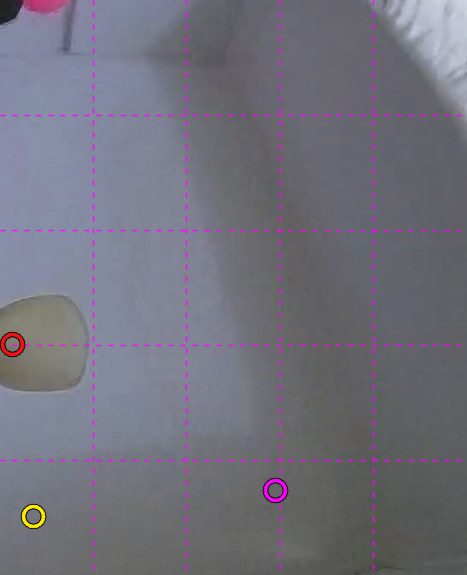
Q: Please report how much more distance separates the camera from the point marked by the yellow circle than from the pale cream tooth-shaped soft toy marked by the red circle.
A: Around 6.3 centimetres, I think.
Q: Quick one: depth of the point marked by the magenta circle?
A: 21.4 centimetres.
